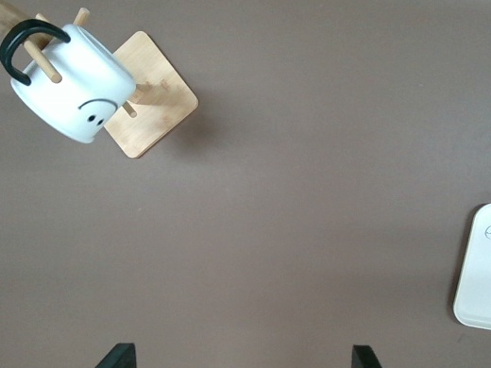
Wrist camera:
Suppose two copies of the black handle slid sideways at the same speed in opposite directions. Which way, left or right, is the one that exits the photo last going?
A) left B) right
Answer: B) right
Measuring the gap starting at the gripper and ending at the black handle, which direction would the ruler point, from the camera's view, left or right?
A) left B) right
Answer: A) left
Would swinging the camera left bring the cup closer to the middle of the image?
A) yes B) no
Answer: A) yes
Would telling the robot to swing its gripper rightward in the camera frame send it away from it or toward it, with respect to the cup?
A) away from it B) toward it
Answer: A) away from it
